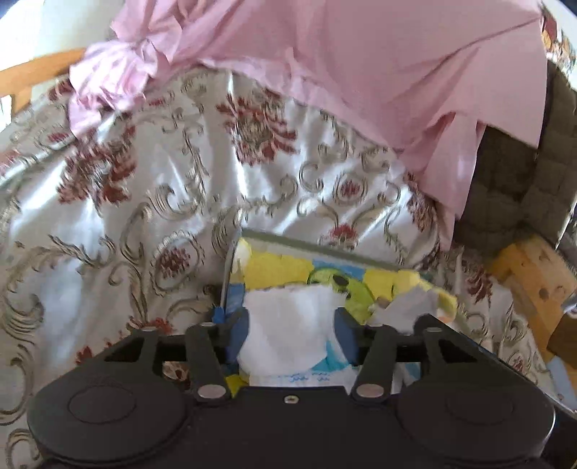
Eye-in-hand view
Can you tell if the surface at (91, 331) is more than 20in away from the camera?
No.
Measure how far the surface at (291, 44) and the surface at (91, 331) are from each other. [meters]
~0.772m.
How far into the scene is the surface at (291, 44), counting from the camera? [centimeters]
~58.5cm.
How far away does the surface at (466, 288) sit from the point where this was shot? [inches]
~19.7in.
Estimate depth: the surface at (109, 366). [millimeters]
~62mm.
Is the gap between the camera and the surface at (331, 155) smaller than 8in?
No.
